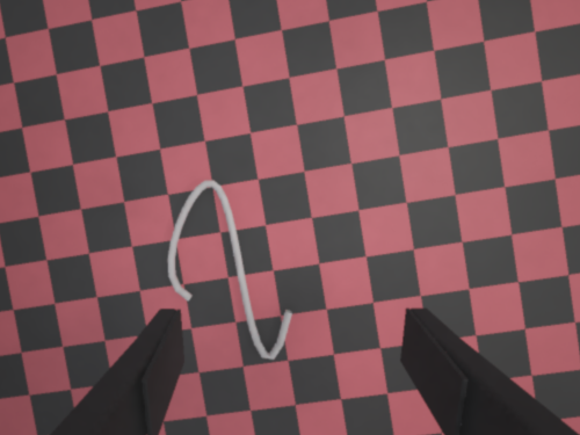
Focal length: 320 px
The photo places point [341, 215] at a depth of 210 mm.
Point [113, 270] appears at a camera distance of 208 mm.
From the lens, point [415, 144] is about 208 mm away.
